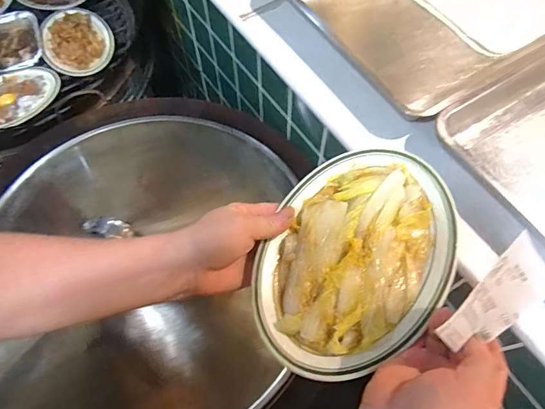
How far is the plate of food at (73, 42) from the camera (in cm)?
104.5
